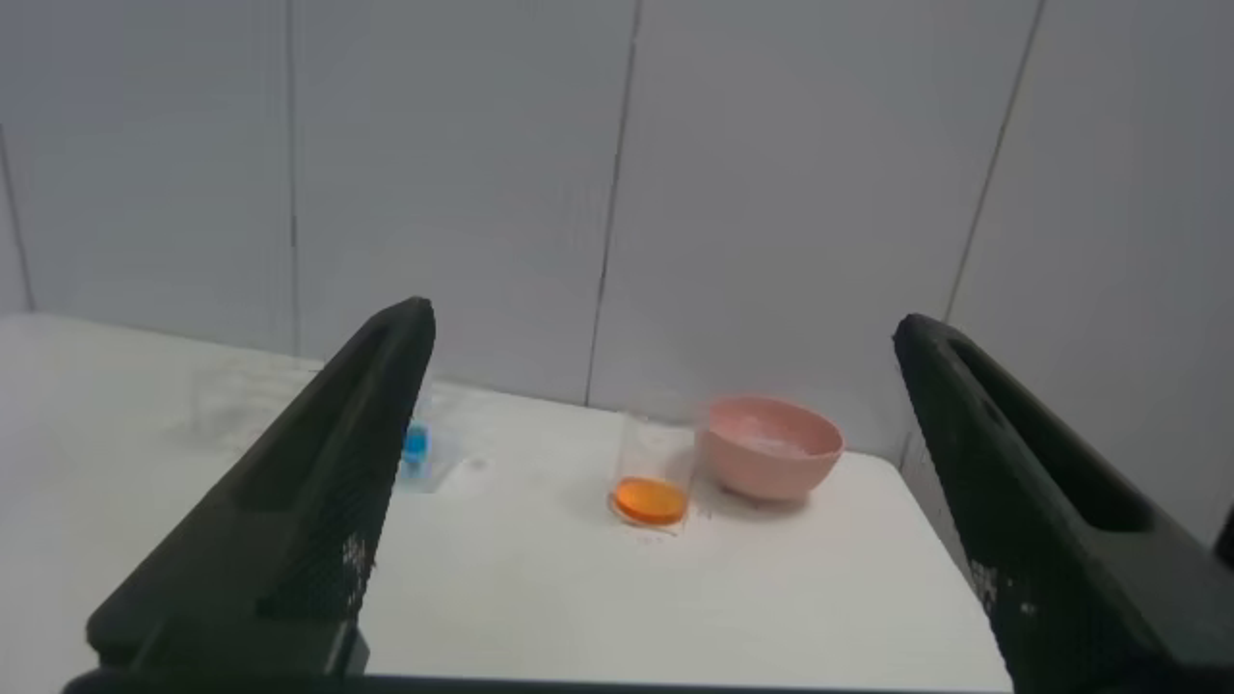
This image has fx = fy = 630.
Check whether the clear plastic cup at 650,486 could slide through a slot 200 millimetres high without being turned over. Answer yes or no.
yes

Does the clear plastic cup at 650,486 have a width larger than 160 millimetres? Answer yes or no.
no

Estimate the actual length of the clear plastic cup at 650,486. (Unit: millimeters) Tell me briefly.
100 millimetres end to end.

